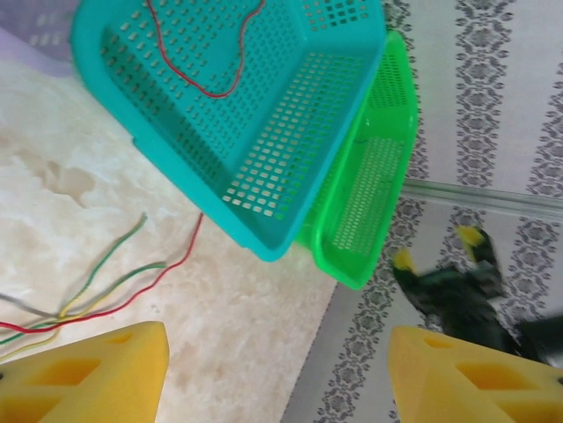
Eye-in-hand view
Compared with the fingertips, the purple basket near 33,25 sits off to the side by 16.6 centimeters left.
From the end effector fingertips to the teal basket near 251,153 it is 34.3 centimeters.
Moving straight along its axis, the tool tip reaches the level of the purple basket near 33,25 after 19.3 centimeters.
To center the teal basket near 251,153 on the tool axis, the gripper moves 3.3 centimeters left and 4.6 centimeters down.
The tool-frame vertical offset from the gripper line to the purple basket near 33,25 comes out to 8.5 centimeters up.
